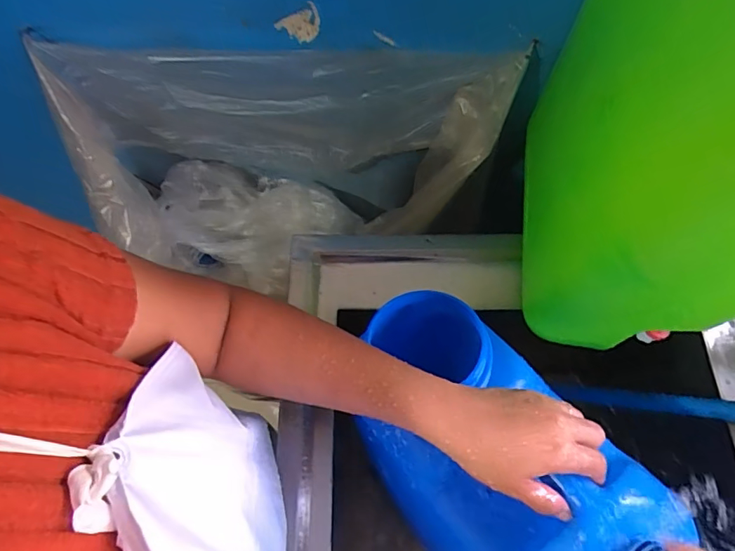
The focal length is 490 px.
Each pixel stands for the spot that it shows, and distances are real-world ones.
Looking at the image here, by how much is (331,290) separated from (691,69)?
0.408 meters

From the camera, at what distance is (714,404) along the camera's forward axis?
532mm

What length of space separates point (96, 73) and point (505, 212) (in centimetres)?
61.7

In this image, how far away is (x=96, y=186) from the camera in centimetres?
64.5

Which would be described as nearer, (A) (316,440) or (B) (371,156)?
(A) (316,440)

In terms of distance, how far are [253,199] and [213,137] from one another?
0.454ft

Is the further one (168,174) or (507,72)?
(168,174)

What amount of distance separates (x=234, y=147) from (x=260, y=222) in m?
0.125

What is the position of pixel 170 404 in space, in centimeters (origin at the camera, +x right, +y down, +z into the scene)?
(-11.6, 7.6, 29.1)

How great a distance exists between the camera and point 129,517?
0.225 metres

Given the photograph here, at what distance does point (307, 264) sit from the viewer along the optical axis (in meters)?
0.617

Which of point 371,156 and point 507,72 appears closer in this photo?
point 507,72

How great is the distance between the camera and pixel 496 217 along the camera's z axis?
32.46 inches

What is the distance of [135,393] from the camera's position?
0.269 m

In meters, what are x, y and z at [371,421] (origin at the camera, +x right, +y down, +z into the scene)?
(0.003, 0.144, 0.489)

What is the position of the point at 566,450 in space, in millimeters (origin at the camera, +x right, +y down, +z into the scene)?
(143, 125, 354)

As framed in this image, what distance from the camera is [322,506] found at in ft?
1.976

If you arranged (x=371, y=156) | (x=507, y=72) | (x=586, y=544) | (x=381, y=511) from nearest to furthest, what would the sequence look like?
1. (x=586, y=544)
2. (x=507, y=72)
3. (x=371, y=156)
4. (x=381, y=511)

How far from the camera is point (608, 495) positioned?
0.372 m

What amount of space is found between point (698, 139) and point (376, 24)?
0.405m

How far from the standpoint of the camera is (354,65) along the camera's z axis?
576 mm

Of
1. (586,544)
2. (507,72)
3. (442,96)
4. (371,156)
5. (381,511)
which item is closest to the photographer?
(586,544)

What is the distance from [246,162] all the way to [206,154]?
0.197 ft
